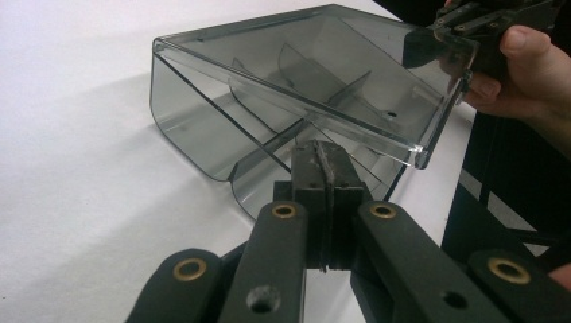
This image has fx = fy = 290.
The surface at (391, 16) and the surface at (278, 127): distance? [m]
0.453 m
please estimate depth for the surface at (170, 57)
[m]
0.140 m
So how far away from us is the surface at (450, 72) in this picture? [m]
0.190 m
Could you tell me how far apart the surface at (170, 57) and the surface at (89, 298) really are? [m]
0.107 m
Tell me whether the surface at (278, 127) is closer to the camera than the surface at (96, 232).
no
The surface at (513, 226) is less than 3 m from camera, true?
yes
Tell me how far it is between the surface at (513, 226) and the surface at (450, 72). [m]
1.505 m
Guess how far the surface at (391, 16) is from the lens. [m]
0.528 m
